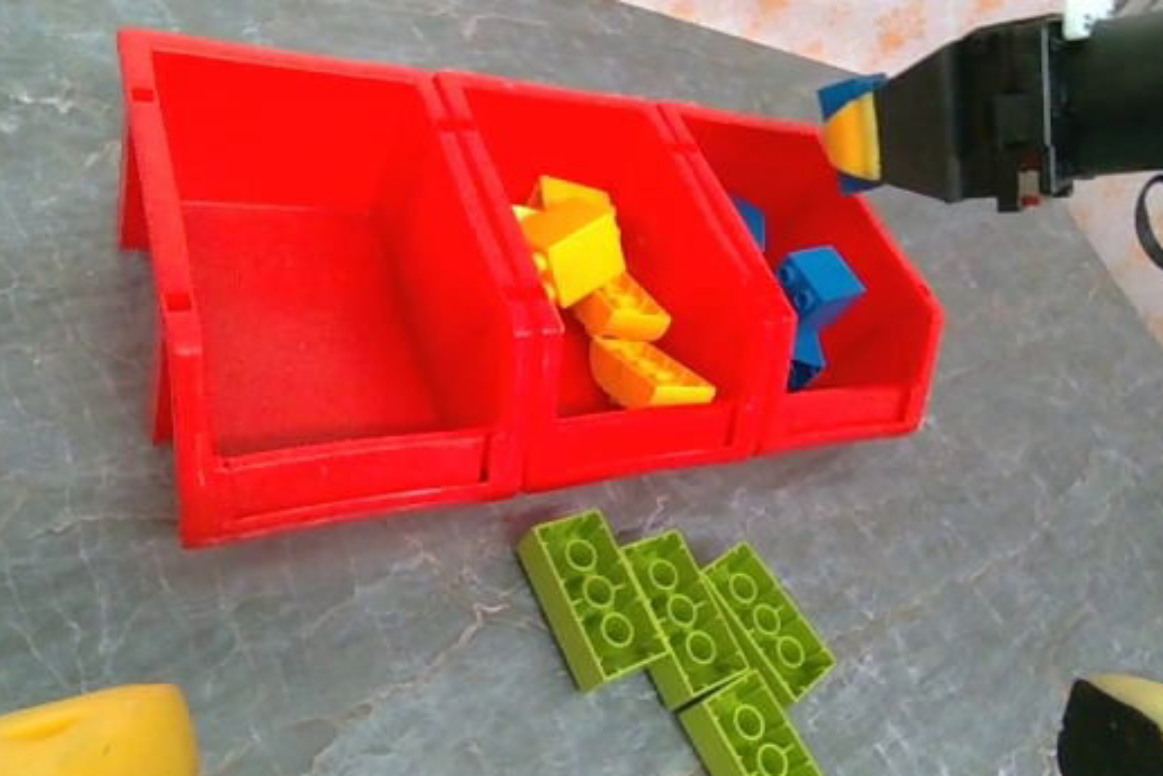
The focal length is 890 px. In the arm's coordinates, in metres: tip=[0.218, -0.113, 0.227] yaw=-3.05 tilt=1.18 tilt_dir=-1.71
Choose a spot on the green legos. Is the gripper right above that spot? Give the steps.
Green legos: at (678, 630)
Spot straight below the gripper: below the picture
Offset right in the picture ~ 0.131 m
Offset up in the picture ~ 0.116 m
Picture right, in the arm's axes = (cos(yaw), sin(yaw)) = (cos(-3.05), sin(-3.05)) = (-0.996, -0.091)
Picture up, in the arm's axes = (-sin(yaw), cos(yaw)) = (0.091, -0.996)
Move = offset right * picture right + offset up * picture up = 0.131 * (-0.996, -0.091) + 0.116 * (0.091, -0.996) = (-0.120, -0.127) m
Target = tip + move = (0.218, -0.113) + (-0.120, -0.127) = (0.098, -0.240) m
Distance to move = sqrt((-0.120)**2 + (-0.127)**2) = 0.175 m
Lined up (within 0.02 m)? 0.175 >= 0.02, so no
